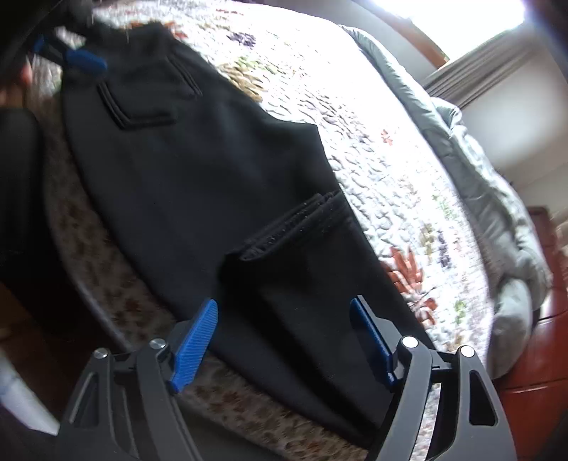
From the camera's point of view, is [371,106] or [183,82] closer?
[183,82]

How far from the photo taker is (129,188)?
0.123 m

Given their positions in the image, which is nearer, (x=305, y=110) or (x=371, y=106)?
(x=305, y=110)

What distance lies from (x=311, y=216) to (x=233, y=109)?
0.137m

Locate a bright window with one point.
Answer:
(443, 17)

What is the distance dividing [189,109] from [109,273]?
0.517 feet

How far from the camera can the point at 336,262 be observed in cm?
17.9

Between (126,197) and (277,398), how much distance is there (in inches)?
7.23

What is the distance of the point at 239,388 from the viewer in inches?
5.11

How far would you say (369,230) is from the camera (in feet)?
0.806

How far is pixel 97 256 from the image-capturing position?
4.47 inches

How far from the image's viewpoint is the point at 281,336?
146mm

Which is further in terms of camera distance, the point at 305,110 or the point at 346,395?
the point at 305,110

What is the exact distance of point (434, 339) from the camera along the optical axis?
0.247 metres

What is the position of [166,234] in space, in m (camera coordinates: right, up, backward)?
(-0.080, 0.005, -0.133)

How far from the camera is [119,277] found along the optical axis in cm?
11.8

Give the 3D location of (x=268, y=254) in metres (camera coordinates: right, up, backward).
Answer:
(-0.010, -0.008, -0.145)

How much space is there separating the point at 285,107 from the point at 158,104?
171 millimetres
